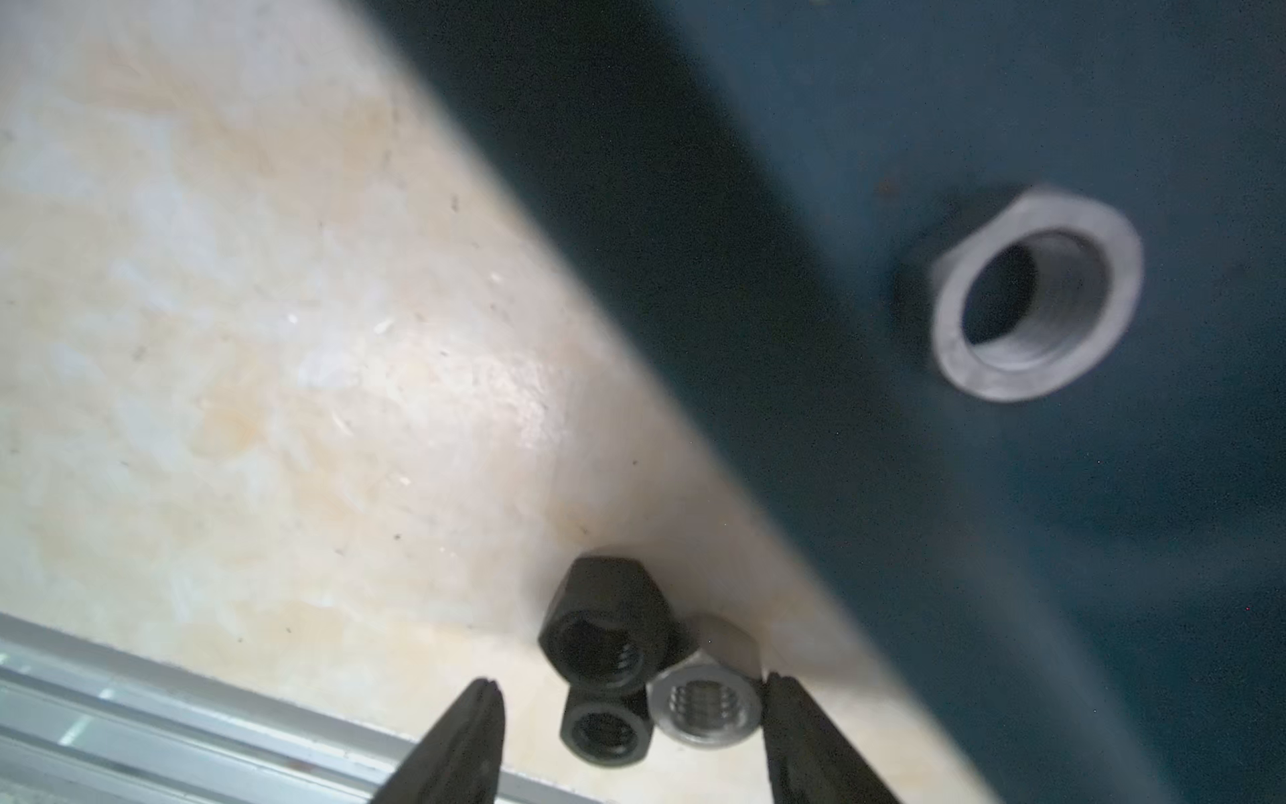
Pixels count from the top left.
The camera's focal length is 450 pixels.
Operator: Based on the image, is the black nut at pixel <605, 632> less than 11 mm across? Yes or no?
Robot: no
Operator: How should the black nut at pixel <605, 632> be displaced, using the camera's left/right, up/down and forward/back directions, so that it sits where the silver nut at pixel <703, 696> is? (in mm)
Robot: right: 22 mm; down: 15 mm; forward: 4 mm
